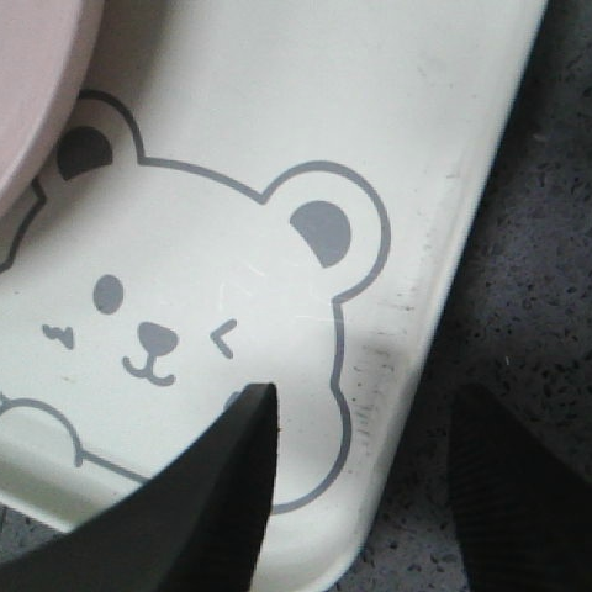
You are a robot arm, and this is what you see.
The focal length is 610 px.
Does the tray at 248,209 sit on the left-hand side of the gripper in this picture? Yes
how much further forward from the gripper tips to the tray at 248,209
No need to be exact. About 0.05 m
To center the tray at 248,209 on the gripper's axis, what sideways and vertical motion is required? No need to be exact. 0.03 m to the left, then 0.03 m up
